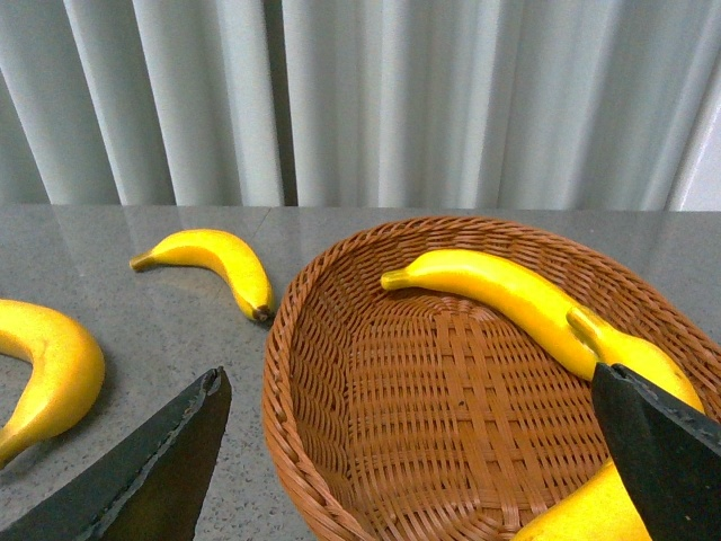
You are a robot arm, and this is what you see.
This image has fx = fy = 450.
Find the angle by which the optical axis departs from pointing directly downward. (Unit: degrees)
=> 61 deg.
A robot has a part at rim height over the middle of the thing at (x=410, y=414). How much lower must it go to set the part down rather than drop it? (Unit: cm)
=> 5 centimeters.
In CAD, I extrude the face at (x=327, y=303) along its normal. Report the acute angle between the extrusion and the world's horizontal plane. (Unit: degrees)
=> 24 deg.
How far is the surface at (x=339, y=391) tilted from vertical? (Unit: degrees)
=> 38 deg.
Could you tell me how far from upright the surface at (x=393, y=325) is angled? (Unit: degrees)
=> 87 deg.
